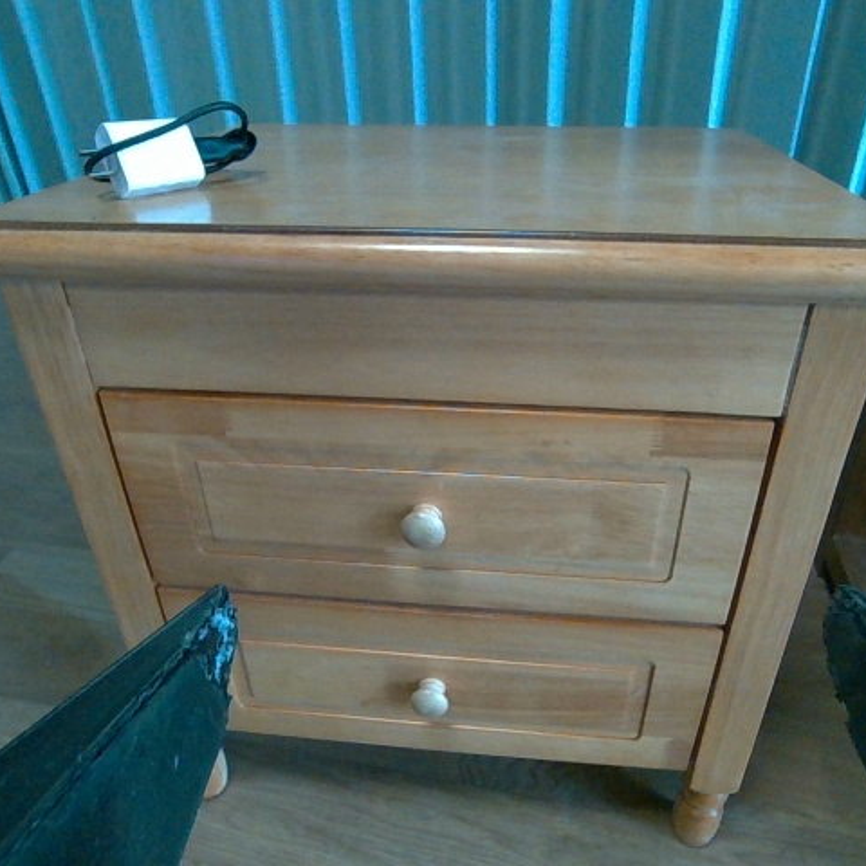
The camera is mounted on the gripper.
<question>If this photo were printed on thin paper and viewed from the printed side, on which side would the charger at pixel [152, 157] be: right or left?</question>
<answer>left</answer>
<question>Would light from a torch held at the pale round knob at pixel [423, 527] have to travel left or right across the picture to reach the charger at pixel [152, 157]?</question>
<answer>left</answer>
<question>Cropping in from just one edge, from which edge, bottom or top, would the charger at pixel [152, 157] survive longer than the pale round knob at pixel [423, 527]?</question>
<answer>bottom</answer>
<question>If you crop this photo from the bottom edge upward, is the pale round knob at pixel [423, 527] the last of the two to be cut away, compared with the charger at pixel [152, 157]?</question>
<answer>no</answer>
